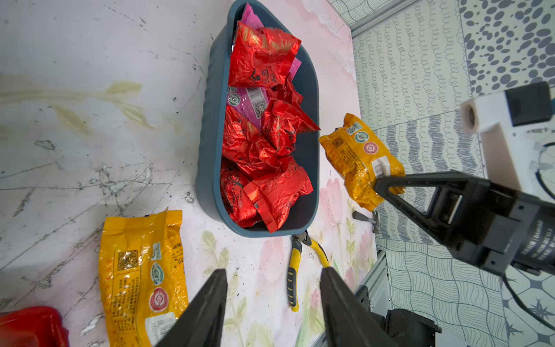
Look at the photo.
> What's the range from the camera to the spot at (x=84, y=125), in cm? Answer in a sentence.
From the viewpoint of this photo, the spot at (x=84, y=125) is 15.5 centimetres away.
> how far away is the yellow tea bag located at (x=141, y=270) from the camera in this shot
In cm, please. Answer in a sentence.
The yellow tea bag located at (x=141, y=270) sits 14.9 centimetres from the camera.
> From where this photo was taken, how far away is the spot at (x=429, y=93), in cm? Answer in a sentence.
The spot at (x=429, y=93) appears at a camera distance of 56.5 centimetres.
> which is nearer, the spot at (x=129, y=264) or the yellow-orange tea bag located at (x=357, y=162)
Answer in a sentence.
From the camera's viewpoint, the closer of the spot at (x=129, y=264) and the yellow-orange tea bag located at (x=357, y=162) is the spot at (x=129, y=264).
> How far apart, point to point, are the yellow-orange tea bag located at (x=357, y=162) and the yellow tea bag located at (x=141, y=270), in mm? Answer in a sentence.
The Euclidean distance from the yellow-orange tea bag located at (x=357, y=162) to the yellow tea bag located at (x=141, y=270) measures 235 millimetres.
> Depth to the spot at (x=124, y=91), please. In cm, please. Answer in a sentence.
The distance between the lens and the spot at (x=124, y=91) is 17.6 centimetres.
